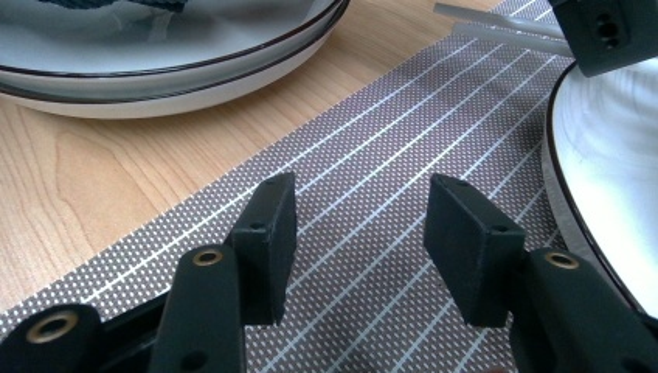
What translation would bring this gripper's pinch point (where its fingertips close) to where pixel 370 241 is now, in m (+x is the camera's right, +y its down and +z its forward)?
(0.006, 0.013, 0.006)

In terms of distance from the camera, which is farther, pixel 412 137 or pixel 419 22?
pixel 419 22

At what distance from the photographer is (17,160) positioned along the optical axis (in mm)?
127

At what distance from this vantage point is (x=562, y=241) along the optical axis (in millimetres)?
124

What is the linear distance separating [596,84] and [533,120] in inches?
1.05

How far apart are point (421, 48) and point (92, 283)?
18.2cm

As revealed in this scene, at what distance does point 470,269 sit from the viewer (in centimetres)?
7.1

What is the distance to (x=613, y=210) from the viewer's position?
0.402ft

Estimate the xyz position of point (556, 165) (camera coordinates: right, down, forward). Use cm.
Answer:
(6.8, -0.6, 10.0)

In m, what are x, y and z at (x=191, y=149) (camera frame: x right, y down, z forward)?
(-0.055, -0.015, 0.136)

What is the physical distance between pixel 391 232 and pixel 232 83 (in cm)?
7.6

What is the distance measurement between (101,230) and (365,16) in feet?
0.57

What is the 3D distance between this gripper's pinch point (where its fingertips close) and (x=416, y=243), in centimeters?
2.7

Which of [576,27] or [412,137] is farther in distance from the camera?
[412,137]

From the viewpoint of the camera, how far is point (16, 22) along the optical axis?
0.488ft

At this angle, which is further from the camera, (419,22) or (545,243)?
(419,22)

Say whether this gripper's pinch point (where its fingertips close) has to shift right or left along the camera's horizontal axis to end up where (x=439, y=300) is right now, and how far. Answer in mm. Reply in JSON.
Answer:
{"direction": "right", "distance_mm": 27}

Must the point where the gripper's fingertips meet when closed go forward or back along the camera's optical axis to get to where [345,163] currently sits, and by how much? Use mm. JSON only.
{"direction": "forward", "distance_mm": 24}

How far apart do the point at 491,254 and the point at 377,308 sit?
0.05 metres

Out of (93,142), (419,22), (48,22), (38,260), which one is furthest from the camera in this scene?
(419,22)

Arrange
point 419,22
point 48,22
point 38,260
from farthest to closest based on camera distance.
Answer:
point 419,22 → point 48,22 → point 38,260

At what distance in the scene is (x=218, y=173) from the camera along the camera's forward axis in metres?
0.13

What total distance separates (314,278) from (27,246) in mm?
94

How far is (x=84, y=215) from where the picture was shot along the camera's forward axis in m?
0.12

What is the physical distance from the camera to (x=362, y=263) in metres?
0.11

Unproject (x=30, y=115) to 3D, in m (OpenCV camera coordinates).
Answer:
(-0.125, -0.029, 0.140)

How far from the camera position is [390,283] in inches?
4.35
